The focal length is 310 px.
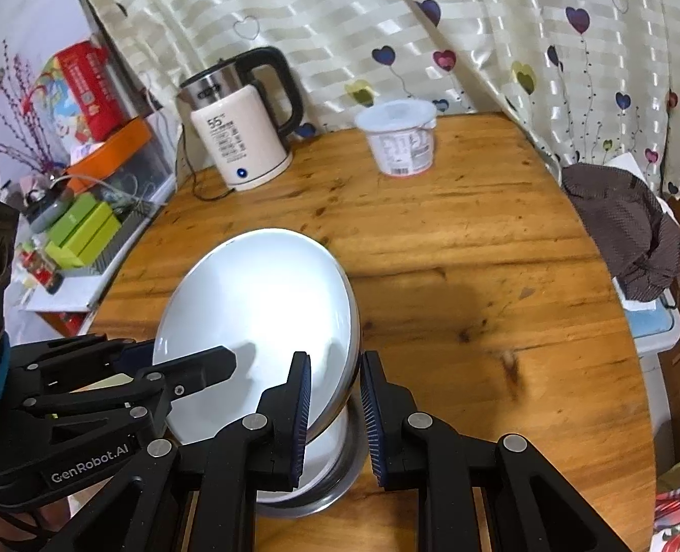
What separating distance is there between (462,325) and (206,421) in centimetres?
21.8

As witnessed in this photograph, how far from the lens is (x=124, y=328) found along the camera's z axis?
39.7 cm

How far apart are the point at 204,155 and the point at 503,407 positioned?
2.760 ft

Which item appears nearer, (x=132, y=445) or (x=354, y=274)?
(x=132, y=445)

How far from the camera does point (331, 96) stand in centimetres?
57.0

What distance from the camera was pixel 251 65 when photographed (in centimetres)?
42.8

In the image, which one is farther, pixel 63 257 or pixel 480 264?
pixel 63 257

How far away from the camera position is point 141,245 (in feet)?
1.823

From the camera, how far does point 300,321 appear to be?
0.161 meters

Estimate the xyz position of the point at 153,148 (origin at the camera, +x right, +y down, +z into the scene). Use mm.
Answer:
(-532, -371, 729)

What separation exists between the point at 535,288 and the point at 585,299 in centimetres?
5.6

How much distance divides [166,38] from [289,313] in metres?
0.708

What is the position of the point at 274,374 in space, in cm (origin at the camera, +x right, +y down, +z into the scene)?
(-3.5, 5.3, 16.0)

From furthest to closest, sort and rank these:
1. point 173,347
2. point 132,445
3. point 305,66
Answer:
point 305,66
point 173,347
point 132,445

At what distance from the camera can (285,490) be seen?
0.064 metres

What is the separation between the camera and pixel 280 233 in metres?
0.157

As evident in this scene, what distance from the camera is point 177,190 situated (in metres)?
0.687

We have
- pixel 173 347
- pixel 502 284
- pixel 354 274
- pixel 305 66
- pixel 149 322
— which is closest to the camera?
pixel 173 347

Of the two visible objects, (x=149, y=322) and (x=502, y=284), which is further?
(x=149, y=322)

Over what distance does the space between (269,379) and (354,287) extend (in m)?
0.180

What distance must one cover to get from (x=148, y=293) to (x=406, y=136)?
0.449 meters

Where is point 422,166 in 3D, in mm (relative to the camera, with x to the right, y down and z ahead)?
(120, -157, 419)

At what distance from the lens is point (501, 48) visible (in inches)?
17.37
